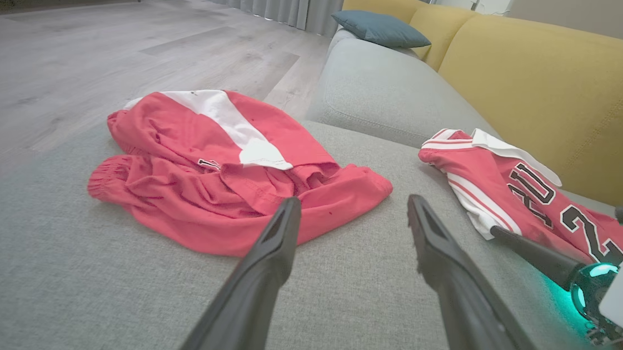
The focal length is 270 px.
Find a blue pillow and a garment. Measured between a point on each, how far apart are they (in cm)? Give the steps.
Blue pillow: pixel (380, 29), depth ≈ 154.8 cm
Garment: pixel (217, 198), depth ≈ 20.6 cm
Difference across the image ≈ 92.6 cm
Depth difference = 154.8 - 20.6 = 134.2 cm
Distance = sqrt(difference across the image^2 + depth difference^2) = sqrt(92.6^2 + 134.2^2) = 163.0 cm
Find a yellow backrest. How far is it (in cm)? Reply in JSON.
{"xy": [590, 98], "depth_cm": 60.0}
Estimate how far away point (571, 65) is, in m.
0.68
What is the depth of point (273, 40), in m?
2.42
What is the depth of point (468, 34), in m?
1.30
